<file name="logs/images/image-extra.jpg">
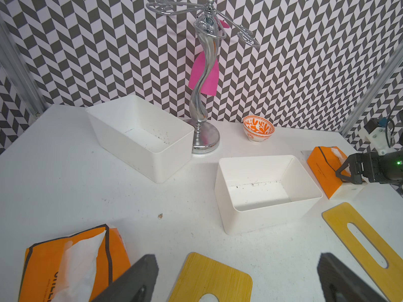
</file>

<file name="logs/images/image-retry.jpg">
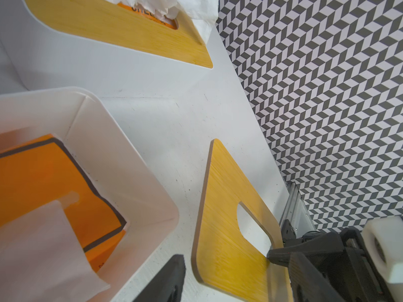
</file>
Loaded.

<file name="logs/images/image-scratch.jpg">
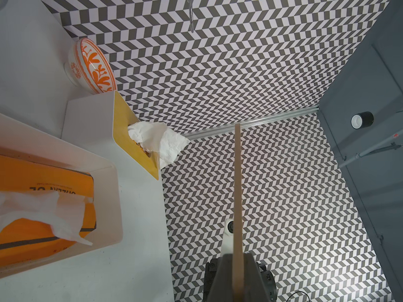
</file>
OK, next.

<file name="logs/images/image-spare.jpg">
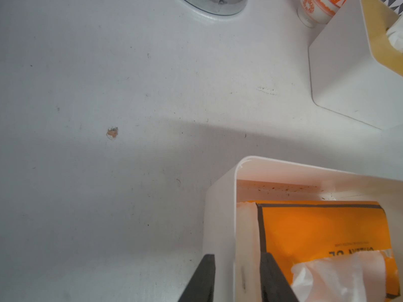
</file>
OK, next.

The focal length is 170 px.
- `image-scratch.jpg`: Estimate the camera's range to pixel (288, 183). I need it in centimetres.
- 83.7 cm
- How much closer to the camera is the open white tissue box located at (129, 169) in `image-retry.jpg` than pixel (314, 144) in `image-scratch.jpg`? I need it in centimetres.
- 73.2 cm
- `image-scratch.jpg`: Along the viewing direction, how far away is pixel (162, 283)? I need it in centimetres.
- 61.9 cm
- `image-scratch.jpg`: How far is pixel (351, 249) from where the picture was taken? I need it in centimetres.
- 69.1 cm
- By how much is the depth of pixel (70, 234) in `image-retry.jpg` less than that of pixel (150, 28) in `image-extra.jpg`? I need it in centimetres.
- 39.1 cm
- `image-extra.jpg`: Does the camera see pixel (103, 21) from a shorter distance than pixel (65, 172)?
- No
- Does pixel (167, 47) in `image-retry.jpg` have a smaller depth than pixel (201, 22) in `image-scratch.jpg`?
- Yes
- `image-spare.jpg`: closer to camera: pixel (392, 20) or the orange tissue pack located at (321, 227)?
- The orange tissue pack located at (321, 227)
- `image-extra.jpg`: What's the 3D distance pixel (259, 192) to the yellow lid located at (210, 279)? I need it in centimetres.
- 23.2 cm
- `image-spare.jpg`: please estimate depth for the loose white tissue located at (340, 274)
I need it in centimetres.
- 9.1 cm
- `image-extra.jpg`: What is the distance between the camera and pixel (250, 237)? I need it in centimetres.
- 34.4 cm
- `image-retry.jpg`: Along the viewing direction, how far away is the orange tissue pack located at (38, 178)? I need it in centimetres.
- 13.1 cm
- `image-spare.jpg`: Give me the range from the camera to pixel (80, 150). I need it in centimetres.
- 18.1 cm
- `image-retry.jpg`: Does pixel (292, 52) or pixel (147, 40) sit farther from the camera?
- Pixel (292, 52)
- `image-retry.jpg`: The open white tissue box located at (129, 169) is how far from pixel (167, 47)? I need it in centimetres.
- 15.0 cm
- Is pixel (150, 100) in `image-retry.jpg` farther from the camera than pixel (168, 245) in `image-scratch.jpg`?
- No
